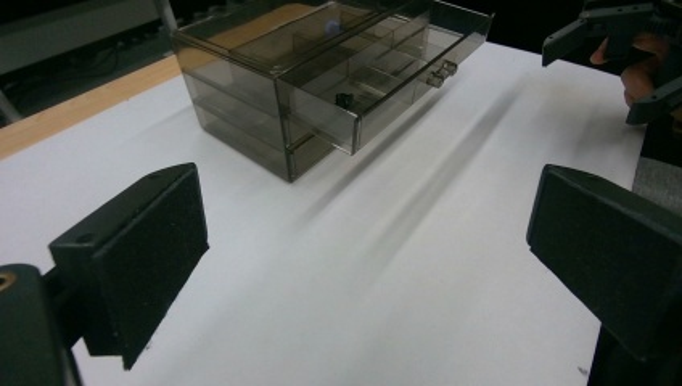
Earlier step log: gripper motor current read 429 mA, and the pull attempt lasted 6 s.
Query: distance from camera to the box at pixel (x=322, y=73)?
Result: 0.278 m
Query: Guess how far the surface at (x=332, y=177) is from the lens.
Result: 0.322 m
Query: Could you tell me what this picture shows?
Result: A smoky see-through plastic organizer with an open drawer sits on a white tabletop, with dark gripper jaws in the foreground and part of another dark gripper-like device with a hand at the upper right.
Query: dist the box at pixel (x=322, y=73) to the surface at (x=49, y=262)?
Result: 0.253 m
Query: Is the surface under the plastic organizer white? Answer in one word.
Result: Yes
Query: What's the camera depth reading for the small handle at pixel (x=438, y=74)?
Result: 0.281 m
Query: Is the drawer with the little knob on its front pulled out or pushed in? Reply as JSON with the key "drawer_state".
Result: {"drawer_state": "pulled out"}
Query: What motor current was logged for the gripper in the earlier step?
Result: 429 mA
